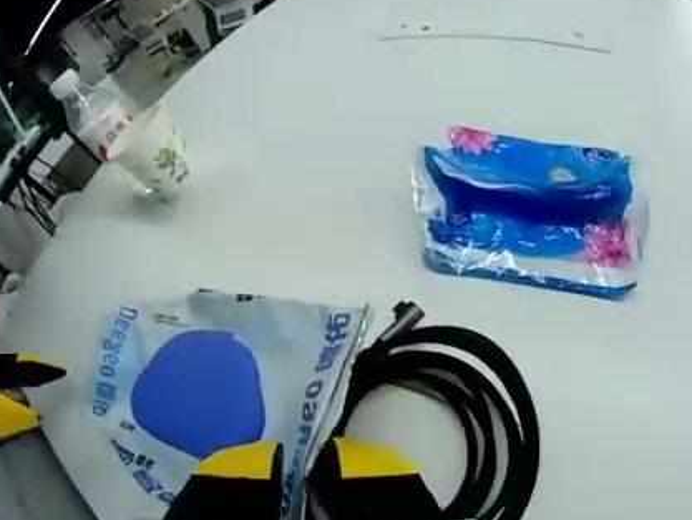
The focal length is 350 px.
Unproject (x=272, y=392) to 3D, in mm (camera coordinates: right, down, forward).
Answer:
(-37, 69, 170)

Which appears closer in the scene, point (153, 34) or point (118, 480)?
point (118, 480)

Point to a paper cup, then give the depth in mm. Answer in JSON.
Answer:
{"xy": [155, 153], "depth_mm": 276}

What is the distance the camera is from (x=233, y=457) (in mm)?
84

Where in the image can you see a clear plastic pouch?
[204, 394]

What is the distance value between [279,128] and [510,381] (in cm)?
29.9

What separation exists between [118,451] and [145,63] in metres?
5.028

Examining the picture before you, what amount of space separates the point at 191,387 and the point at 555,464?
0.659ft

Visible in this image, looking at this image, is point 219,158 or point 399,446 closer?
point 399,446

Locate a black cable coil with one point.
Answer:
(478,412)

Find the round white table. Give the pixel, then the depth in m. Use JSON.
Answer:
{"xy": [412, 78], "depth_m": 0.309}

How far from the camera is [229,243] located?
0.259m

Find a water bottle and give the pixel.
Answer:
[88, 112]

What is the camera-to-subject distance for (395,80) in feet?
1.034

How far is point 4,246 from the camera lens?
993 mm

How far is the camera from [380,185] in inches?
9.50

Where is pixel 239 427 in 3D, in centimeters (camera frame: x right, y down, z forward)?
(-5.4, 8.8, 16.3)

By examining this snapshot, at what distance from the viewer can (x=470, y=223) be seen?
7.49 inches

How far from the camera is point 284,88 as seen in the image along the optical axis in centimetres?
38.3

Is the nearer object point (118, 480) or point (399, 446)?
point (399, 446)

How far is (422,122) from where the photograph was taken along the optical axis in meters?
0.267

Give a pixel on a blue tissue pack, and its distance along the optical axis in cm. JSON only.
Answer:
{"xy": [530, 211], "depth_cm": 17.5}

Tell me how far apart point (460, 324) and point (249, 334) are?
117 millimetres
